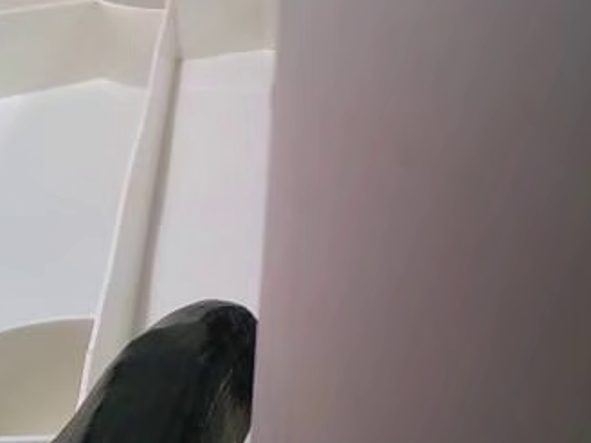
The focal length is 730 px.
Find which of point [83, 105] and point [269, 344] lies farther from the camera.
point [83, 105]
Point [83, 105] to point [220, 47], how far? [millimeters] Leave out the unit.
65
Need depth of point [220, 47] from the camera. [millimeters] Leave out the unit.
326
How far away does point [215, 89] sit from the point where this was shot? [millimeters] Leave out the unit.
298
